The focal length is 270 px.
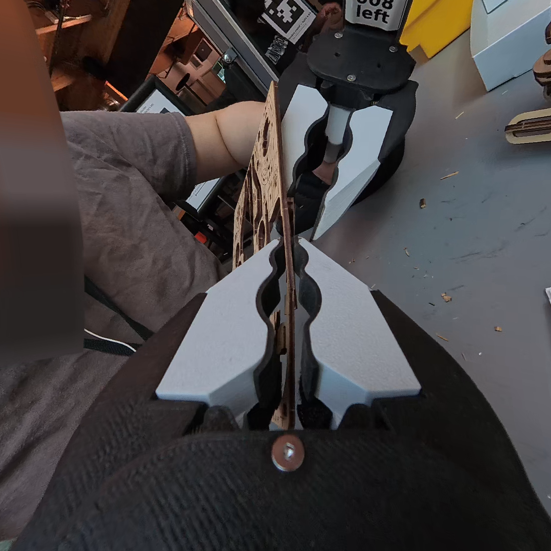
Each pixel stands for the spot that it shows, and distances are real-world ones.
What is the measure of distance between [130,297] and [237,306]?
255 millimetres

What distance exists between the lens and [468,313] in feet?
0.44

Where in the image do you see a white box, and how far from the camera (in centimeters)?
(507, 35), 18.2 centimeters

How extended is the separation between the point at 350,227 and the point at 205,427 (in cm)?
23.3

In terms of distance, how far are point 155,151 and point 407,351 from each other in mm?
417

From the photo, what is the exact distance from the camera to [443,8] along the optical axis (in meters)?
0.30

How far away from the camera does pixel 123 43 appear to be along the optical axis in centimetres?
466.2

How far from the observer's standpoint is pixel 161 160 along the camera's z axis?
0.39 meters

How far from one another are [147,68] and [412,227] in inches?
253.38

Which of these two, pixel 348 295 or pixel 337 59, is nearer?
pixel 348 295

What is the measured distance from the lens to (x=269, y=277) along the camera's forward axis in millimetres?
103

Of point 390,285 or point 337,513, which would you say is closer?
point 337,513

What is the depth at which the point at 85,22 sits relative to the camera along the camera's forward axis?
14.457 ft

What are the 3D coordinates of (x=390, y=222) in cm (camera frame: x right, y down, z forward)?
(9.7, -4.4, 21.8)

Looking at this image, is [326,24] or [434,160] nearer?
[434,160]

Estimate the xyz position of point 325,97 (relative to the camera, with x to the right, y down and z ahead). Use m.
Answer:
(0.036, -0.126, 0.186)

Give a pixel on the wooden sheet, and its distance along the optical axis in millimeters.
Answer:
[271, 155], 156 millimeters

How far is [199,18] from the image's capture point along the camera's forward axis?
658mm

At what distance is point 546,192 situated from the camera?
0.442 ft
